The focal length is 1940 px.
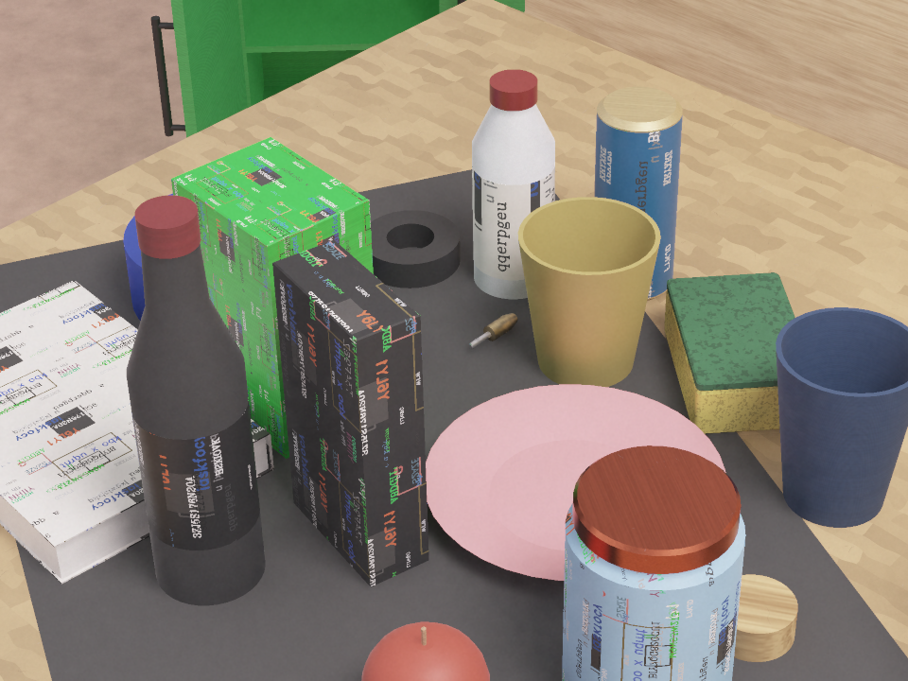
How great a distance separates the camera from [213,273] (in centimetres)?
111.5

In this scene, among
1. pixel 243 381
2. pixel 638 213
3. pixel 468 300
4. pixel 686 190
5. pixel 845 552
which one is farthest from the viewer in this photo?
pixel 686 190

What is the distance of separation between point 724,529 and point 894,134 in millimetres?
664

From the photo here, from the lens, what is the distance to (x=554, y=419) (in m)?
1.149

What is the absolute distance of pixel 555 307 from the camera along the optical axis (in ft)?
3.768

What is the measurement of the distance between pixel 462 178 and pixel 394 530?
0.415 m

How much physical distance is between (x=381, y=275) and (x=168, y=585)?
31.3cm

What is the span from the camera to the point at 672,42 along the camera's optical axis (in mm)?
1592

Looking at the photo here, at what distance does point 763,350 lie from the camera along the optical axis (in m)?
1.151

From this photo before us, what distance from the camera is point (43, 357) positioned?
3.867ft

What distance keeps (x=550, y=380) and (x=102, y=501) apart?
11.42 inches

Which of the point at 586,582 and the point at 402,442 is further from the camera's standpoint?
the point at 402,442

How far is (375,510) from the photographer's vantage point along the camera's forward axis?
1.021 m

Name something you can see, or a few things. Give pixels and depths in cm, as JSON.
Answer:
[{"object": "plug", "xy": [496, 329], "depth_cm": 122.5}, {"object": "cup", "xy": [587, 305], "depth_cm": 113.9}]

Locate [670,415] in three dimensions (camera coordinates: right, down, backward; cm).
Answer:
(12.7, 4.4, -114.0)

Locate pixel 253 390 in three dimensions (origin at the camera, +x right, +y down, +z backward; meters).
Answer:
(-0.118, 0.029, -1.136)

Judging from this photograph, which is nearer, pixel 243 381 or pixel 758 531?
pixel 243 381

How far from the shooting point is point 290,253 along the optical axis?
1065mm
